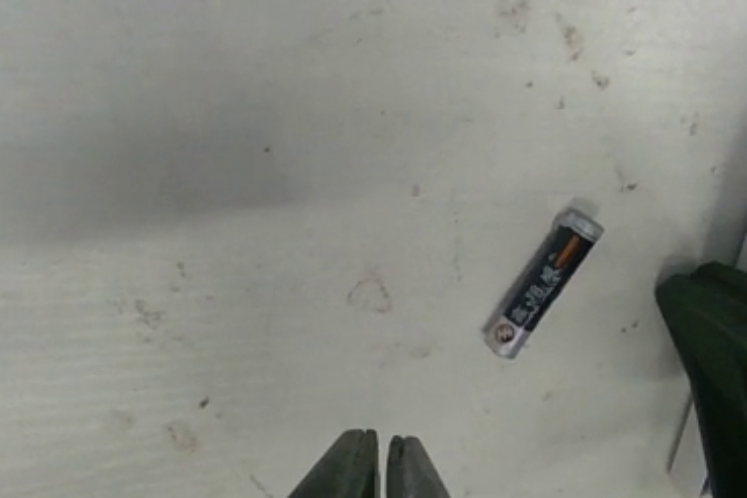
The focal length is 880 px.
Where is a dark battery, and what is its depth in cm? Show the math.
Pixel: (577, 231)
Opposite edges: (493, 349), (586, 216)
Size in pixels = √((586 - 493)² + (349 - 216)²) = 162 px
Real size ≈ 4.2 cm
Distance = focal length · real size / size in pixels = 880 · 4.2 / 162 = 22.8 cm
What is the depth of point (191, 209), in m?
0.189
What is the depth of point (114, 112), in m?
0.172
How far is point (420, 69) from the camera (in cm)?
18.9
